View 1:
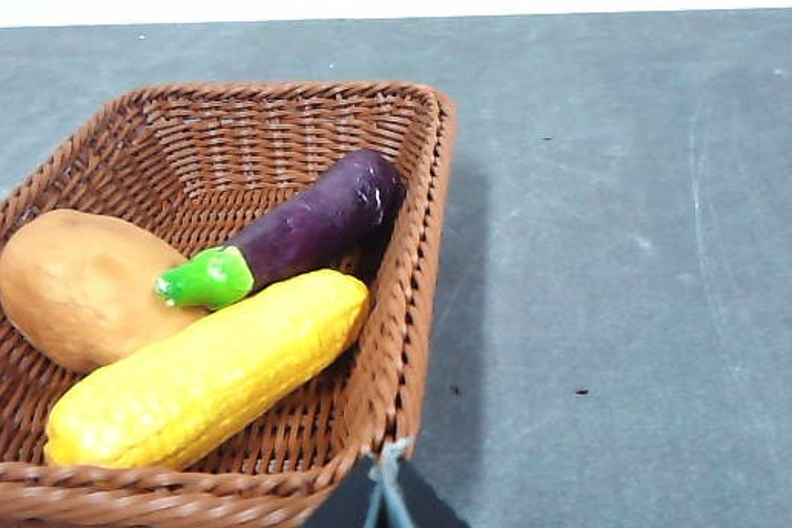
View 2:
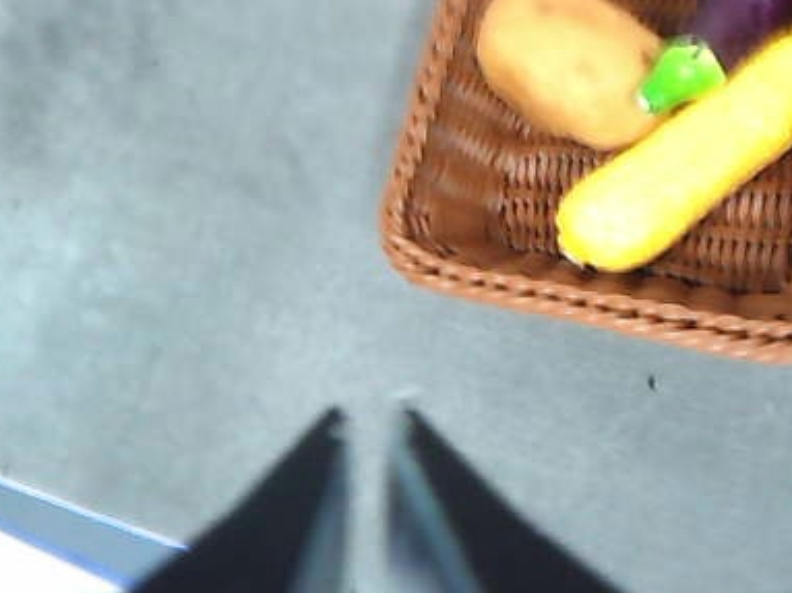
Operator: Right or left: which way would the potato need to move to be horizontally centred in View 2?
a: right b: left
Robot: b: left
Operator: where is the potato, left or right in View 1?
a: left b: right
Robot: a: left
